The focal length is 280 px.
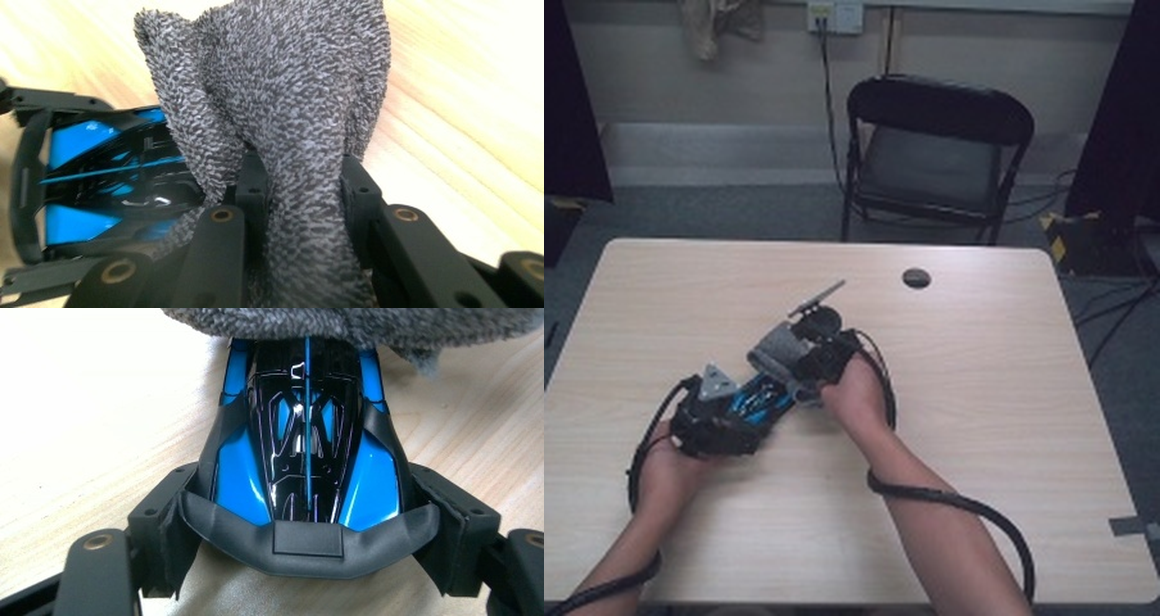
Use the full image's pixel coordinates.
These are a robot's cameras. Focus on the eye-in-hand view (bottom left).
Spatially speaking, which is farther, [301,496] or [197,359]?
[197,359]

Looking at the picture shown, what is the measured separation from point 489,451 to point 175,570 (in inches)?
5.29

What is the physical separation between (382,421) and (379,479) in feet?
0.068

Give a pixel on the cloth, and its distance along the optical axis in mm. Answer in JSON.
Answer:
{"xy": [359, 323], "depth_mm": 93}

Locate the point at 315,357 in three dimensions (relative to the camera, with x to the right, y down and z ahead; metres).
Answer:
(0.014, -0.034, 0.089)

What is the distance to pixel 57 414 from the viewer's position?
13.1 cm

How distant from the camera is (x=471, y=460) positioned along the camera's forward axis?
11.9 cm

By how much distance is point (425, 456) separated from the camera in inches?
4.73

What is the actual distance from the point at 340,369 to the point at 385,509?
0.153 feet

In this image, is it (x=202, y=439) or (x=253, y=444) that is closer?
(x=253, y=444)

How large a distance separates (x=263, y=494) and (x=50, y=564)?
0.085m

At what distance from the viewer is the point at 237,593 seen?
3.68 inches

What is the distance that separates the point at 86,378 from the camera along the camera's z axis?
14.2cm

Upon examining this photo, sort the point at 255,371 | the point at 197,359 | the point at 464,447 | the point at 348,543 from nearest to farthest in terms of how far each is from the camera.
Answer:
the point at 348,543, the point at 255,371, the point at 464,447, the point at 197,359

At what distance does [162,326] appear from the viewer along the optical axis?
0.163 metres

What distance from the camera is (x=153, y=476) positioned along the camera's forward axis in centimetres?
11.5

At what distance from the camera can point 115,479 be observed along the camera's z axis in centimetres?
11.4

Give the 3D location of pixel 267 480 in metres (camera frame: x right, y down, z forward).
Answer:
(-0.001, 0.005, 0.076)
